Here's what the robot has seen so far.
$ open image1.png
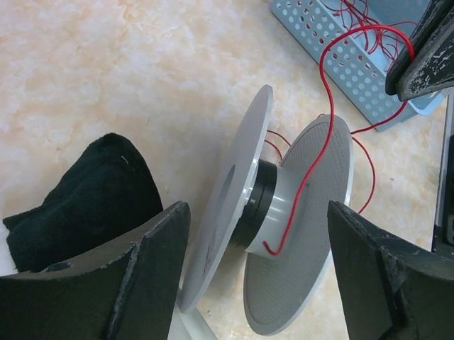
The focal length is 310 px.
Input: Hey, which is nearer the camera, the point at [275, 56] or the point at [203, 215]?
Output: the point at [203, 215]
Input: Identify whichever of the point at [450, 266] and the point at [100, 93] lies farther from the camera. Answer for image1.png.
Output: the point at [100, 93]
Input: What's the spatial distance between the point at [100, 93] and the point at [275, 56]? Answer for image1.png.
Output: around 10.0 inches
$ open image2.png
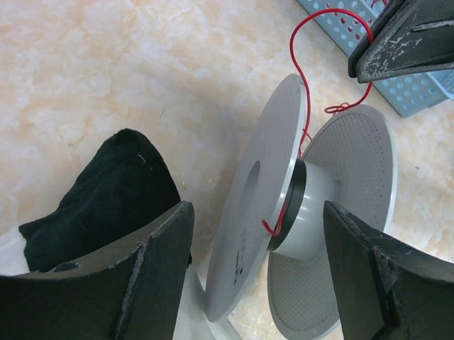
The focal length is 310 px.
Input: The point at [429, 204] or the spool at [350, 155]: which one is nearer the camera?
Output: the spool at [350, 155]
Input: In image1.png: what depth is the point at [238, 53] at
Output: around 17.7 inches
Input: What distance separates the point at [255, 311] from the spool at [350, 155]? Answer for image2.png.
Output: around 7.8 inches
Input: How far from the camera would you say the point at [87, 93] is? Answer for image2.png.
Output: around 14.0 inches
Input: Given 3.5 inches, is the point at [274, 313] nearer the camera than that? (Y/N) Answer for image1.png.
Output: N
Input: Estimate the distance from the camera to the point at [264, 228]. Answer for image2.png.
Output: around 6.3 inches
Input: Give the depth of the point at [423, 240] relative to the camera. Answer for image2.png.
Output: around 15.1 inches
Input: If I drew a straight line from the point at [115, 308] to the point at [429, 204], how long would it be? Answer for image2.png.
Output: around 17.8 inches
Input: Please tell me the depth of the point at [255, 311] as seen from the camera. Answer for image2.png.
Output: around 12.8 inches
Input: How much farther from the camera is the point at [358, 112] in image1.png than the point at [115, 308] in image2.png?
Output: 15.4 inches
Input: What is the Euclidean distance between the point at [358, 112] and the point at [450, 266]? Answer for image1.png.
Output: around 17.2 inches
